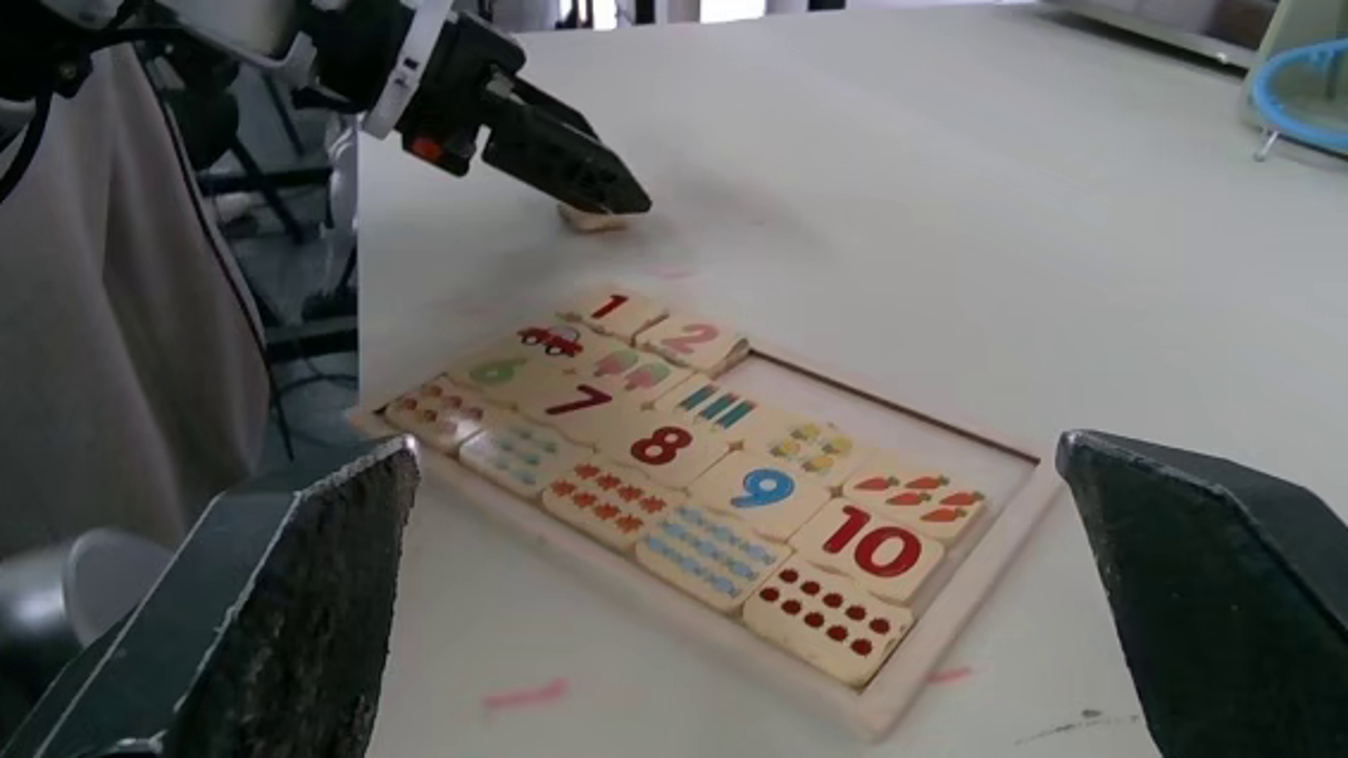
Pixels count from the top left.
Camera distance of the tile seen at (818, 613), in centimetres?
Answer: 22.9 cm.
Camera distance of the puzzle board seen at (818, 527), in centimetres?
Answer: 25.5 cm.
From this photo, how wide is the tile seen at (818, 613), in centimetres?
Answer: 3.6 cm.
